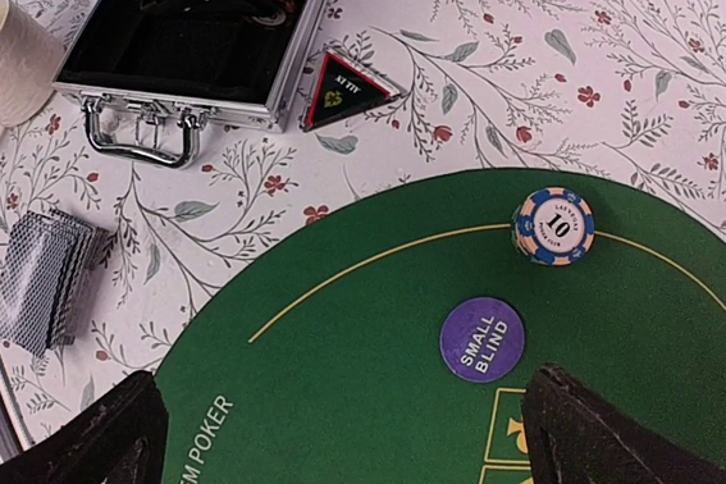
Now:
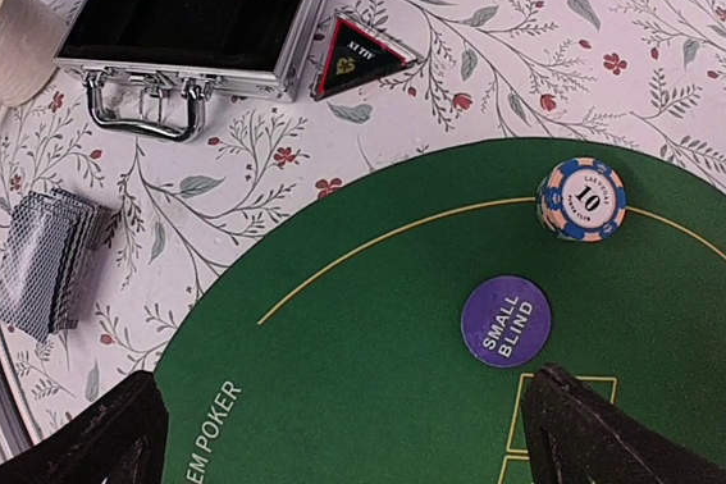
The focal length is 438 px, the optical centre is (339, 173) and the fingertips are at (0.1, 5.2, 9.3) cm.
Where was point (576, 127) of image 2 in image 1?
[550, 157]
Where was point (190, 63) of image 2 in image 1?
[185, 93]
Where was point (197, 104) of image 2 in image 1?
[192, 133]
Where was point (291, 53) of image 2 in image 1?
[282, 85]
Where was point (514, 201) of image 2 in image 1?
[489, 228]
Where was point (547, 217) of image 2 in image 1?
[520, 242]
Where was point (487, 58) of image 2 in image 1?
[466, 92]
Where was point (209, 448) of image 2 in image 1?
[202, 459]
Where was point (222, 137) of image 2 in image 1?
[215, 165]
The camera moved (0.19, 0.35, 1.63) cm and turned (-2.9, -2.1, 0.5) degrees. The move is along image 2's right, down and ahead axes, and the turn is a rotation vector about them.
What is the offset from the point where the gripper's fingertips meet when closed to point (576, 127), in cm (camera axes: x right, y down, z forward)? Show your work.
Same point in image 1: (550, 157)
Lens distortion: too large to triangulate
Depth by eye ≈ 23.0 cm
Right of the camera ≈ 14.0 cm
Down from the camera ≈ -2.7 cm
From the fingertips = (right, down, depth) − fingertips = (14.0, -2.7, 23.0) − (0.1, 5.2, 9.3) = (13.9, -7.9, 13.7) cm
Would closing now pinch that exact spot? no
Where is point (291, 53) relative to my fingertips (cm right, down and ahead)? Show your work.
Same point in image 1: (282, 85)
Lens distortion: too large to triangulate
Depth by eye ≈ 24.6 cm
Right of the camera ≈ -2.8 cm
Down from the camera ≈ -7.0 cm
From the fingertips = (right, down, depth) − fingertips = (-2.8, -7.0, 24.6) − (0.1, 5.2, 9.3) = (-2.9, -12.2, 15.3) cm
Would closing now pinch that exact spot? no
